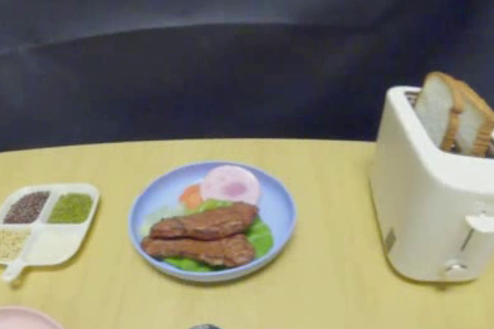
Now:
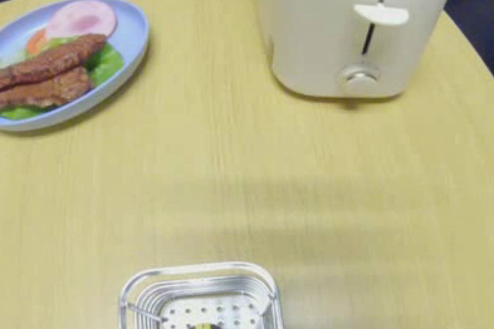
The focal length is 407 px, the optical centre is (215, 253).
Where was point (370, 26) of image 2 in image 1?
[470, 231]
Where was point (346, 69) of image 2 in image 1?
[446, 261]
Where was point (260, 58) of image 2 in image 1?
[377, 242]
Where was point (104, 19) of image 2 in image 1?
[251, 189]
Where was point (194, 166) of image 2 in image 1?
out of view
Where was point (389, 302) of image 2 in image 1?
out of view
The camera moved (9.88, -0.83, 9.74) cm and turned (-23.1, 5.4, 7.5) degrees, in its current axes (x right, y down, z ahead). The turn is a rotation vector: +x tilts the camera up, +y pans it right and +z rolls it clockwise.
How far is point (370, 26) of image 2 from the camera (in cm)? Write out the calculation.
Same point in image 1: (470, 231)
Lens distortion: too large to triangulate
Depth by eye ≈ 22.6 cm
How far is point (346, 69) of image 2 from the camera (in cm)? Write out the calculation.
Same point in image 1: (446, 261)
Lens distortion: too large to triangulate
Depth by eye ≈ 27.5 cm
